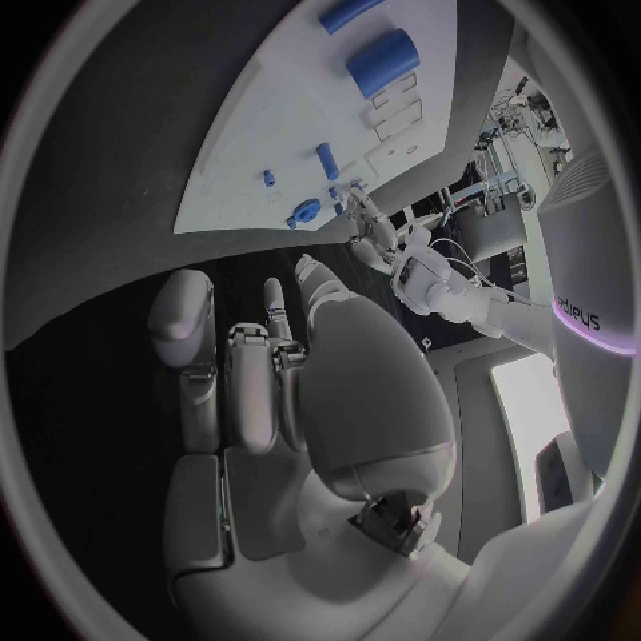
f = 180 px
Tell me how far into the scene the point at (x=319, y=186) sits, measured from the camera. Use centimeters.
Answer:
29.4 centimeters.
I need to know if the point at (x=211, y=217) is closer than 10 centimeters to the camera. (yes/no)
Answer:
No.
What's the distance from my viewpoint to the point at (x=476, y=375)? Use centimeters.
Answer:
193.2 centimeters.
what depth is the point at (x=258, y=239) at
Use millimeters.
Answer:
403 millimeters.
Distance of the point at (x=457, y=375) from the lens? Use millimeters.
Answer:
2146 millimeters.
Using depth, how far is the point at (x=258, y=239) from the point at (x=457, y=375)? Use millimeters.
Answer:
2962 millimeters.
